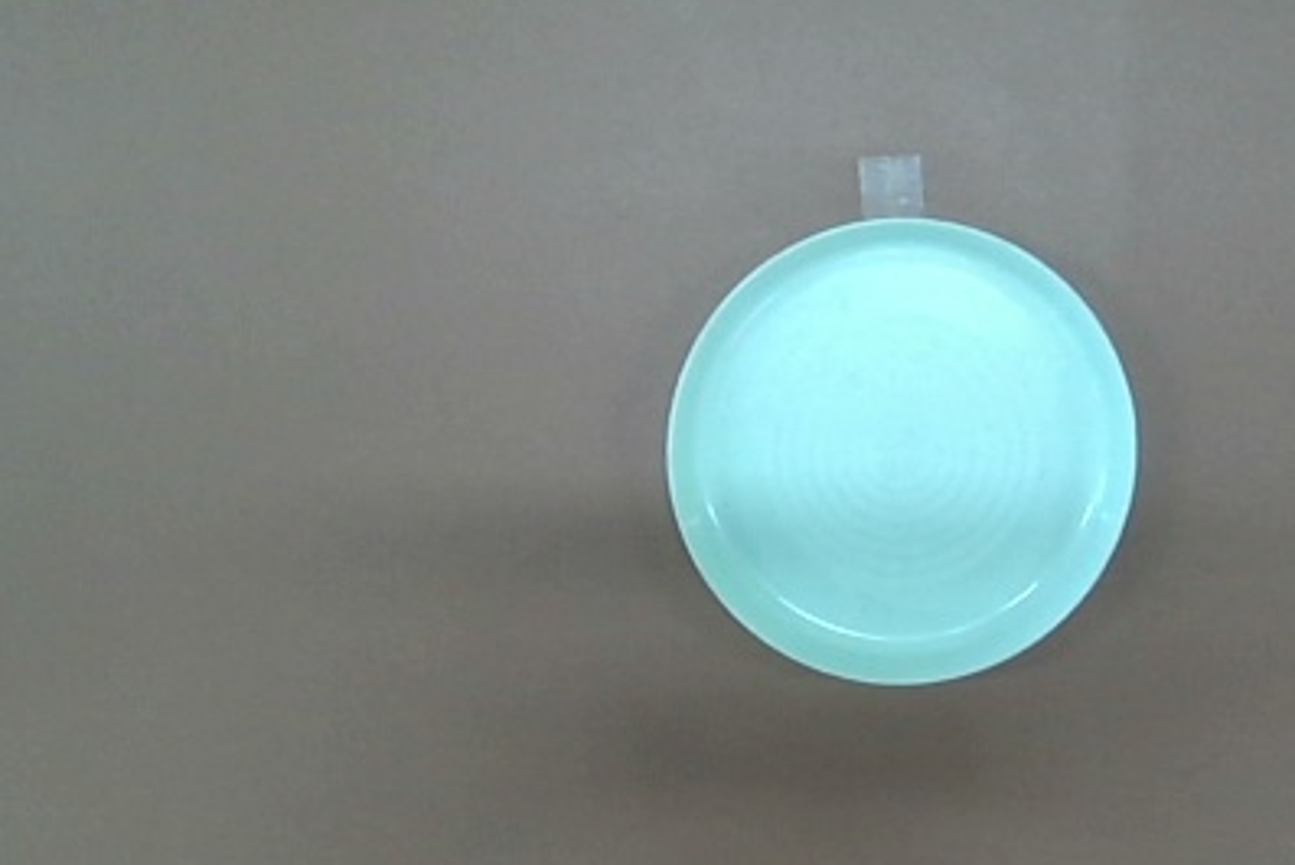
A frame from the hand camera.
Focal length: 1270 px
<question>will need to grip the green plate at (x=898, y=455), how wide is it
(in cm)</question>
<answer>around 18.5 cm</answer>
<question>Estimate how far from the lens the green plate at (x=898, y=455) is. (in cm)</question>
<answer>around 51.2 cm</answer>
